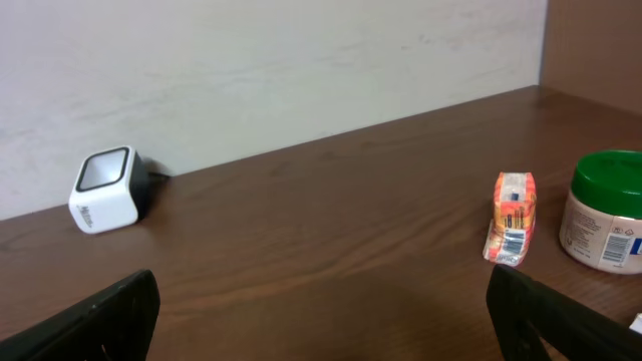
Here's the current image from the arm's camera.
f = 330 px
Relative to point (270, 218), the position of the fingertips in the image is lower.
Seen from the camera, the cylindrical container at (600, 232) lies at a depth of 0.26 metres.
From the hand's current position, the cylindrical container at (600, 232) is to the right.
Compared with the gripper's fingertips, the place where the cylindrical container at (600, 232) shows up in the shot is higher.
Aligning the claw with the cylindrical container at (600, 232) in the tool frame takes 0.23 metres right and 0.08 metres down.
